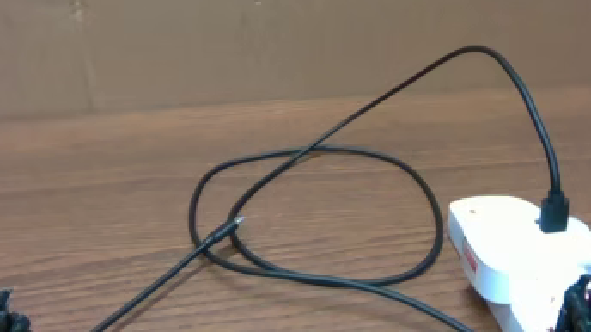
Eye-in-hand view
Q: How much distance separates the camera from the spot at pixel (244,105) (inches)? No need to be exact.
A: Roughly 25 in.
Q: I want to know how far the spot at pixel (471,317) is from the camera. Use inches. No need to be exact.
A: Maybe 13 in.
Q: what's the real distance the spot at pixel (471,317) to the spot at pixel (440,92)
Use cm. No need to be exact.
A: That's roughly 34 cm.
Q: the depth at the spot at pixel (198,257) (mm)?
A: About 399 mm from the camera.
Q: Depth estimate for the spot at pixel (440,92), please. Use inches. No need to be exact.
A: 25 in.
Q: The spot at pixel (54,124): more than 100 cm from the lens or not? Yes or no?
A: no
